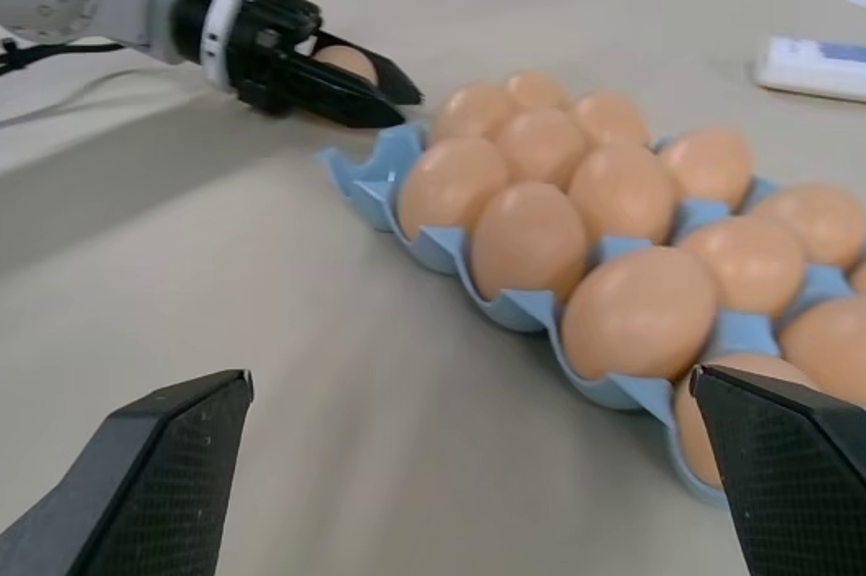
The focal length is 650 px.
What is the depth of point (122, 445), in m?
0.070
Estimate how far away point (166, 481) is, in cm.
7.2
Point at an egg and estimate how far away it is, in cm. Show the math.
Position in the image: (640, 315)
Edges: (564, 312), (715, 312)
Size in pixels = 715 - 564 = 151 px
Physical size: about 4.7 cm
Depth = focal length * physical size / size in pixels = 650 * 4.7 / 151 = 20.2 cm
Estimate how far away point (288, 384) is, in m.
0.229
